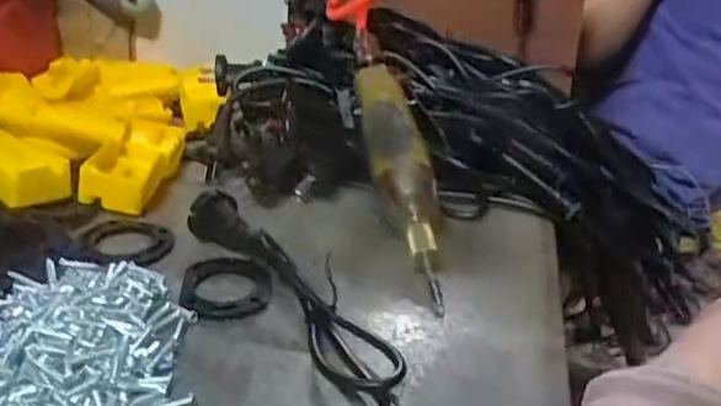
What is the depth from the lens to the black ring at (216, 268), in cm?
41.1
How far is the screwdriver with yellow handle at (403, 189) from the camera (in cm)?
48.8
